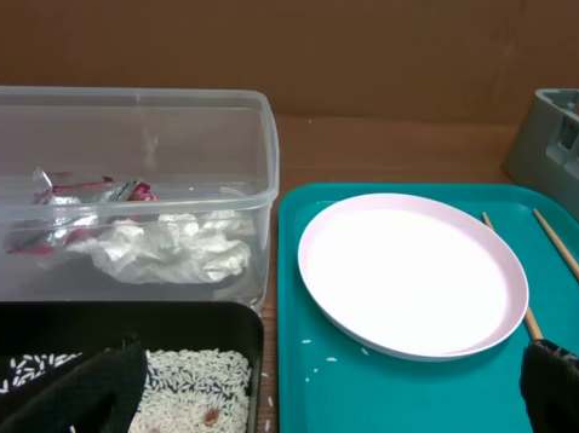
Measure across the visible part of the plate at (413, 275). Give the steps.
Physical size ≈ 18.2 cm
Opposite edges: (298, 249), (526, 306)
Size in pixels = sqrt((526 - 298)^2 + (306 - 249)^2) = 235 px
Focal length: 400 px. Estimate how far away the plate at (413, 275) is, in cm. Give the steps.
Depth = focal length * physical size / size in pixels = 400 * 18.2 / 235 = 31.0 cm
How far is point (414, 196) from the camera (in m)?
0.39
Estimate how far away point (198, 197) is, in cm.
39.4
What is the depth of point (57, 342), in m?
0.24
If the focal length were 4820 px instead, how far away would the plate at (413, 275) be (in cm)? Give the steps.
Depth = focal length * physical size / size in pixels = 4820 * 18.2 / 235 = 373.3 cm
